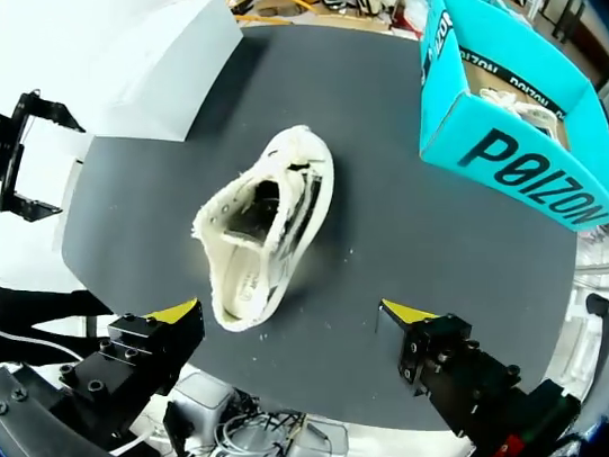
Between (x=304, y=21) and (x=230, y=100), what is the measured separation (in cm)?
161.9

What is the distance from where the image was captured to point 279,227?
21.4 centimetres

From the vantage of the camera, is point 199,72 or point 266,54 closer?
point 199,72

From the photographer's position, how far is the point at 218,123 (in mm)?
355

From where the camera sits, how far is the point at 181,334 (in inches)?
3.01

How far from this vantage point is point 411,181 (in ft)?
0.966

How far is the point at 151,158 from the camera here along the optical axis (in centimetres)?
36.9

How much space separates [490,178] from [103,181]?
732 millimetres

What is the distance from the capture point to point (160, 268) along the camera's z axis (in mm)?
332

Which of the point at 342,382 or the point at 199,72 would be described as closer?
the point at 342,382

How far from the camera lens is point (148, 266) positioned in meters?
0.337

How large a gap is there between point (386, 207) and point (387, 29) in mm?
1577

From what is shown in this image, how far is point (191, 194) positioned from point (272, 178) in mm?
179

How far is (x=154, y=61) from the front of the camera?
0.761 ft

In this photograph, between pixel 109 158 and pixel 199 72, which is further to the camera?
pixel 109 158

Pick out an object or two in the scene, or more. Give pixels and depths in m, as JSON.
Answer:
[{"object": "shoe", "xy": [262, 224], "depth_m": 0.247}]

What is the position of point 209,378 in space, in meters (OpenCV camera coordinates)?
(-0.451, 0.744, 0.931)

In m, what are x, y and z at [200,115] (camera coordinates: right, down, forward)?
(-0.185, -0.204, 0.365)
